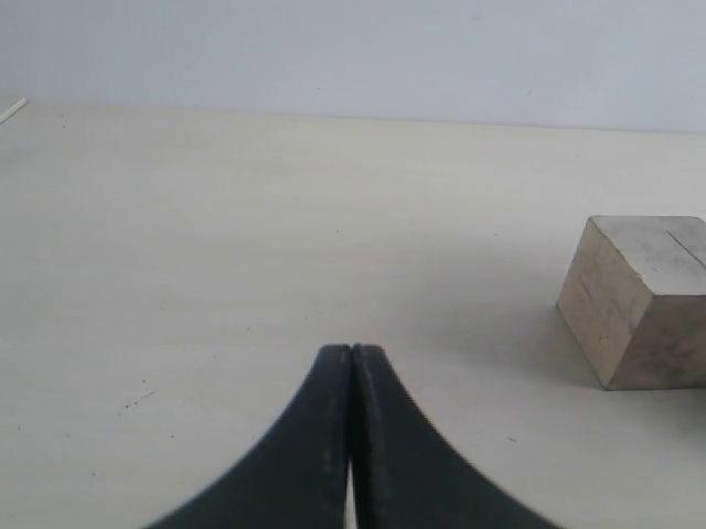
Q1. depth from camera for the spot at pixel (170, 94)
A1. The spot at pixel (170, 94) is at a depth of 66.7 cm.

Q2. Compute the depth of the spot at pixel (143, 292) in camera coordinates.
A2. From the lens, the spot at pixel (143, 292) is about 39.5 cm away.

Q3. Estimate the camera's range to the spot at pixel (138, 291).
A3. The distance between the camera and the spot at pixel (138, 291) comes out to 39.6 cm.

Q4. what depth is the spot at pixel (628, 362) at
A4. The spot at pixel (628, 362) is at a depth of 31.4 cm.

